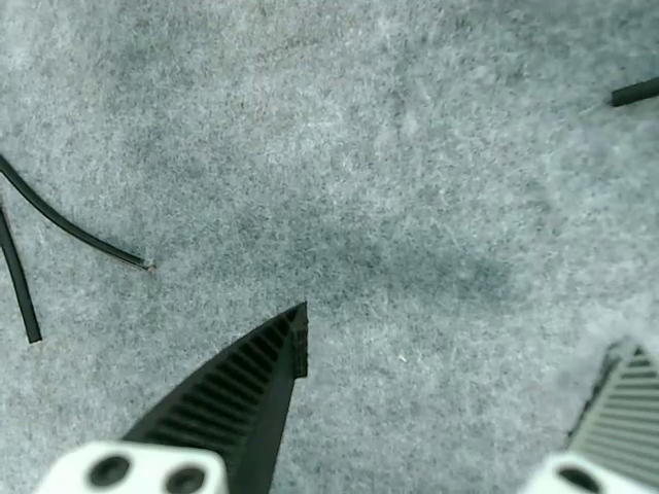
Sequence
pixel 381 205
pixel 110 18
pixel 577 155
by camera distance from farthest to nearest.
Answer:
pixel 110 18 > pixel 381 205 > pixel 577 155

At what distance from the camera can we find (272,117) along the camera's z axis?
169mm

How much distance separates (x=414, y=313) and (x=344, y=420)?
0.049 meters

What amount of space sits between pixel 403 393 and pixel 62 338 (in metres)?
0.157

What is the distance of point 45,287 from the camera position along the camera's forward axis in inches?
8.42

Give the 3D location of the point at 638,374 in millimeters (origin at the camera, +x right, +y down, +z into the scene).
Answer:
(63, 26, 94)

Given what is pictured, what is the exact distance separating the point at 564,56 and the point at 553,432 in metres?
0.113

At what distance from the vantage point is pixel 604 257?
5.31 inches

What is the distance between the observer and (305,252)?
0.556 feet

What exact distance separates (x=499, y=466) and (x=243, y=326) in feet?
0.332

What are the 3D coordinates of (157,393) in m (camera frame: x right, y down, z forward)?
(-0.073, 0.062, 0.199)

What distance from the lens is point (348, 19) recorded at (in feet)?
0.515

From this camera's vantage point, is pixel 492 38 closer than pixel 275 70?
Yes

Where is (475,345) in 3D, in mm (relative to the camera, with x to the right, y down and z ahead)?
(47, 31, 149)

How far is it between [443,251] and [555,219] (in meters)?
0.034

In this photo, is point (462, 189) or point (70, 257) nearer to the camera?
point (462, 189)

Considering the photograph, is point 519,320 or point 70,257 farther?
point 70,257

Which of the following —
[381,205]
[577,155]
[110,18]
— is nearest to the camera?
[577,155]

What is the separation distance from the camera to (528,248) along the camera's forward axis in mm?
141

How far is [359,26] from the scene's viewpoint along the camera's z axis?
0.156m

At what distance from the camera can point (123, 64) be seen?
0.621 ft

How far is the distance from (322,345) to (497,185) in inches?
3.21

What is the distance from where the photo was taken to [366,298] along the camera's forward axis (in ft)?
0.533
